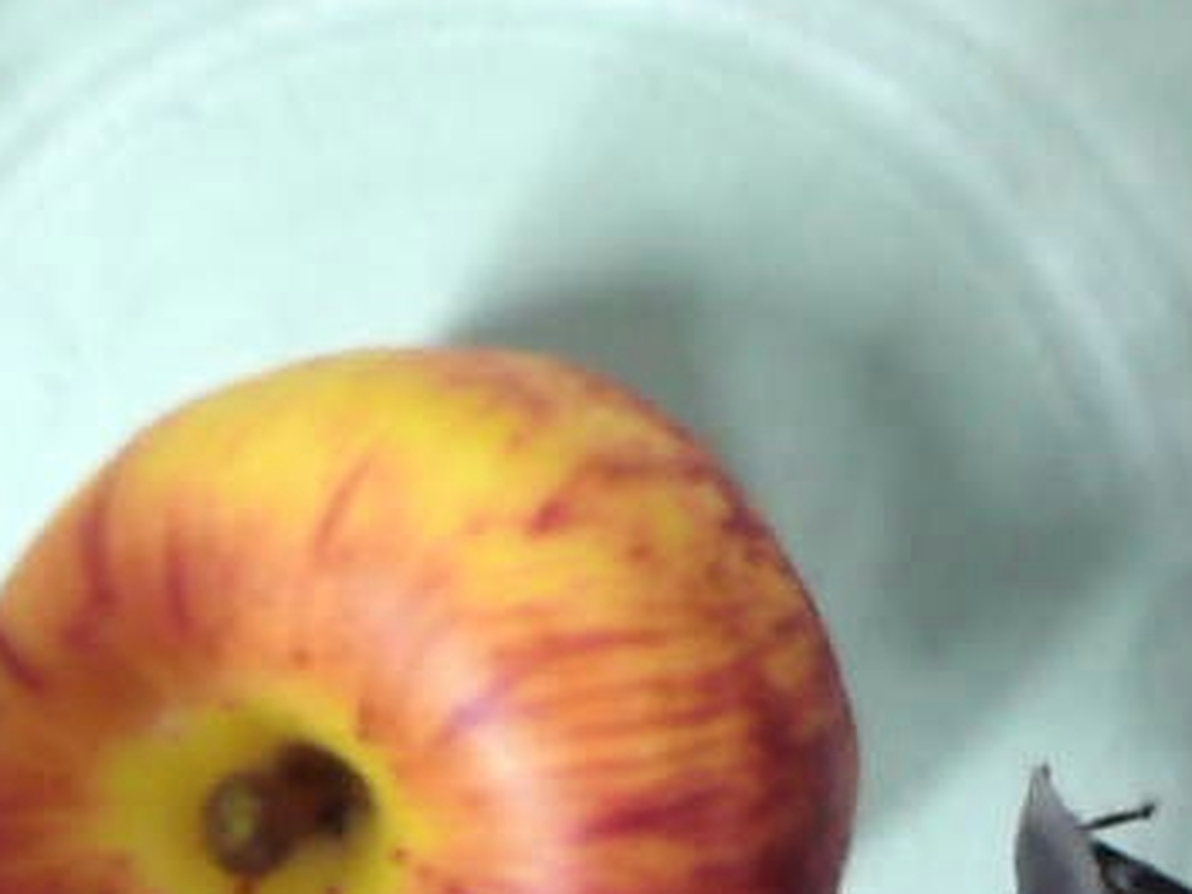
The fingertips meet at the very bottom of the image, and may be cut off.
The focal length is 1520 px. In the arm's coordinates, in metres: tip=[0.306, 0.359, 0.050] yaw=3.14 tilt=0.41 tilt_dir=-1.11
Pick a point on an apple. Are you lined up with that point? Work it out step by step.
Apple: at (391, 767)
Going straight down, the gripper lands at: (503, 851)
Error right in the image ~ -0.001 m
Error up in the image ~ 0.013 m
Image right, in the arm's axes = (cos(yaw), sin(yaw)) = (cos(3.14), sin(3.14)) = (-1.000, 0.002)
Image up, in the arm's axes = (-sin(yaw), cos(yaw)) = (-0.002, -1.000)
Move = error right * image right + error up * image up = -0.001 * (-1.000, 0.002) + 0.013 * (-0.002, -1.000) = (0.001, -0.013) m
Goal = tip + move = (0.306, 0.359) + (0.001, -0.013) = (0.307, 0.346) m
Distance to move = sqrt(0.001**2 + (-0.013)**2) = 0.013 m
Lined up (within 0.02 m)? 0.013 < 0.02, so yes
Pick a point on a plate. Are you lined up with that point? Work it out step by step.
Plate: at (851, 96)
Going straight down, the gripper lands at: (503, 851)
Error right in the image ~ 0.029 m
Error up in the image ~ 0.072 m
Image right, in the arm's axes = (cos(yaw), sin(yaw)) = (cos(3.14), sin(3.14)) = (-1.000, 0.002)
Image up, in the arm's axes = (-sin(yaw), cos(yaw)) = (-0.002, -1.000)
Move = error right * image right + error up * image up = 0.029 * (-1.000, 0.002) + 0.072 * (-0.002, -1.000) = (-0.029, -0.072) m
Goal = tip + move = (0.306, 0.359) + (-0.029, -0.072) = (0.277, 0.287) m
Distance to move = sqrt((-0.029)**2 + (-0.072)**2) = 0.078 m
Lined up (within 0.02 m)? 0.078 >= 0.02, so no
